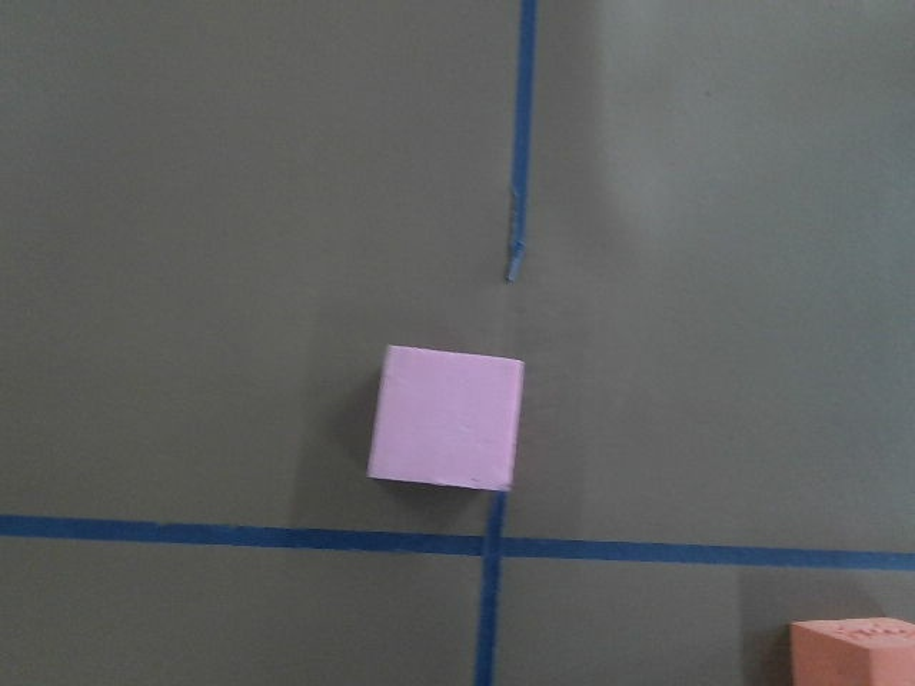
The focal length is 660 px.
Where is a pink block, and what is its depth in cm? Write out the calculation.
Pixel: (449, 406)
Opposite edges: (377, 411), (517, 426)
Span in the image = √((517 − 377)² + (426 − 411)²) = 141 px
Physical span ≈ 6.2 cm
Depth = focal length × physical span ÷ span in the image = 660 × 6.2 ÷ 141 = 29.0 cm
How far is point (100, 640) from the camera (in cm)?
30.7
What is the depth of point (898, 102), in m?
0.432
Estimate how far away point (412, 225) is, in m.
0.368
